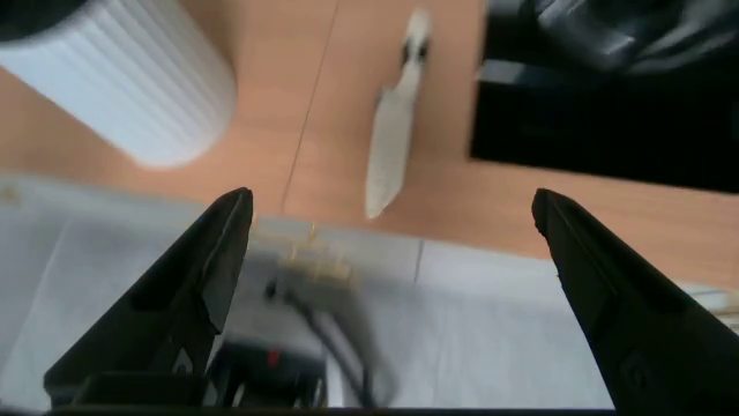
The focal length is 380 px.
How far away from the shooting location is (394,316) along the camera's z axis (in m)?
1.178

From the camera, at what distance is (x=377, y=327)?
3.866 ft

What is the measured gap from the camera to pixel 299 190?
457 mm

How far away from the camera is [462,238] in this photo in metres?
0.426

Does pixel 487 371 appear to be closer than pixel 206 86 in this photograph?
No

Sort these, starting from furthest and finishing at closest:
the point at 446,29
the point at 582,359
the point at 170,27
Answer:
the point at 582,359 > the point at 446,29 > the point at 170,27

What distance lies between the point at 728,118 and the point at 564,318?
32.28 inches

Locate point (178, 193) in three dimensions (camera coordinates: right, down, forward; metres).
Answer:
(-0.233, -0.020, 0.467)

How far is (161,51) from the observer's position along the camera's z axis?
1.108ft

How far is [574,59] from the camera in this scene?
46.6cm

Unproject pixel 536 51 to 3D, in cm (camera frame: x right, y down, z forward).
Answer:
(21.6, -20.1, 47.3)

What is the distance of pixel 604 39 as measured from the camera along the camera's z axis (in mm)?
469

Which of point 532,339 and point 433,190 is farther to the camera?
point 532,339

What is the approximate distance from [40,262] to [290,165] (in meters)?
1.371

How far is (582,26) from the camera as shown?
0.478m

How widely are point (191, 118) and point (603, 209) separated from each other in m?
0.464

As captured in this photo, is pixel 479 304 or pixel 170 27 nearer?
pixel 170 27

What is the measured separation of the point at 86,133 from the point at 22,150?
9.1 centimetres

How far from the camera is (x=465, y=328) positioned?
1141 mm

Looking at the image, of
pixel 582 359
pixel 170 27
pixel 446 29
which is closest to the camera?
pixel 170 27

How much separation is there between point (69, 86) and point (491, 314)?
3.681 ft

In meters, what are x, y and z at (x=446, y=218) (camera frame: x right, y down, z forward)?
(0.093, 0.011, 0.435)

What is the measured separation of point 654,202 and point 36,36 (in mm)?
583
